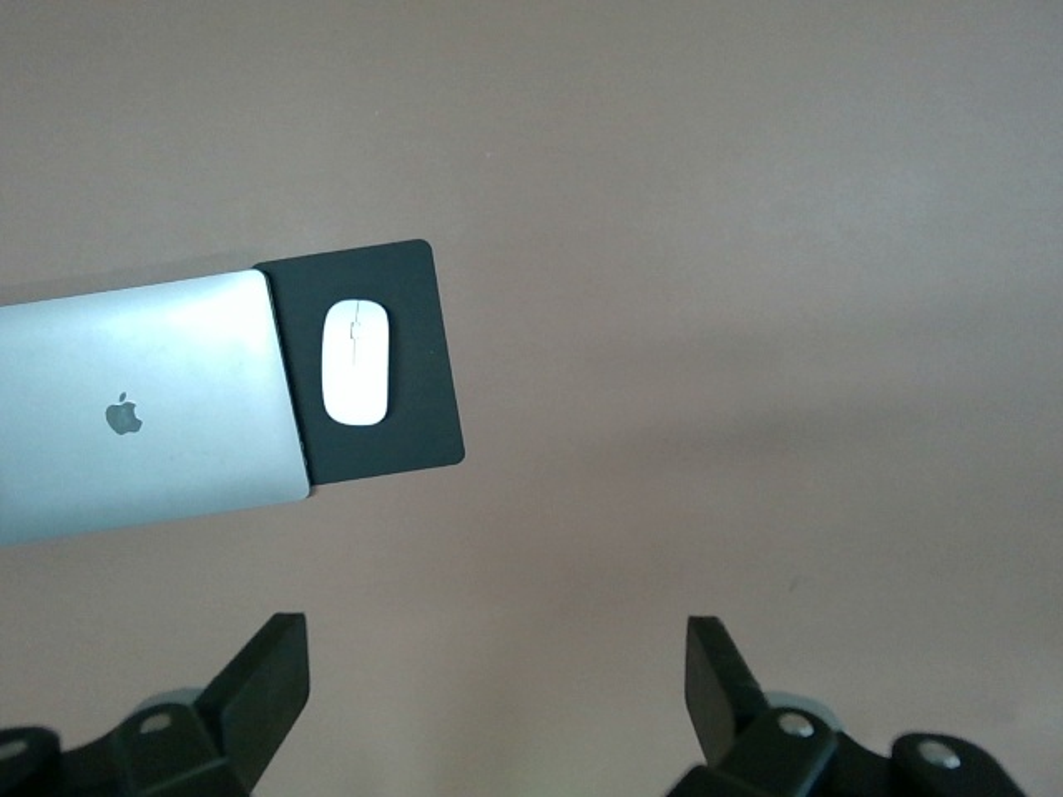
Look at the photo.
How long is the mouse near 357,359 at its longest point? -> 113 mm end to end.
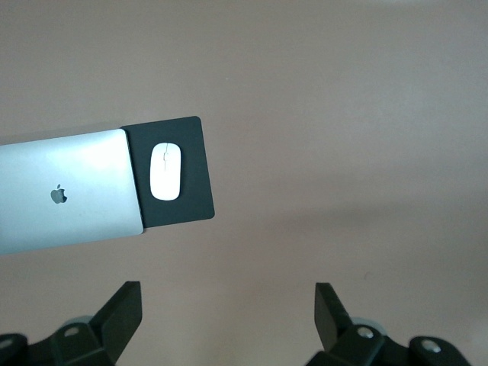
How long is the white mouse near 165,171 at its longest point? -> 112 mm end to end.
